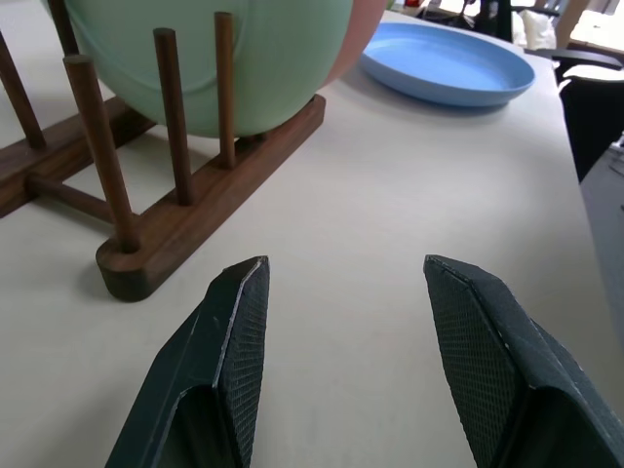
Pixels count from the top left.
- What's the front-to-back distance from pixel 275,72 to pixel 364,204, relative to the camera?
- 5 centimeters
- For the log: distance between pixel 364,204 and pixel 275,72?
- 9 centimeters
- I'd like to know the distance between pixel 260,194 and pixel 321,37.
- 10 centimeters
- Which sits closer to the camera, pixel 260,194 or pixel 487,344, in this frame?
- pixel 487,344
- does the camera sit more than 9.1 centimeters from pixel 321,37
- yes
- What distance is there between pixel 286,136 and pixel 487,344?
- 21 centimeters
- Could you check if pixel 568,199 is closer to the camera than 50 centimeters?
- yes
- Where along the depth axis is pixel 286,136, counting from the camera?
- 25 centimeters
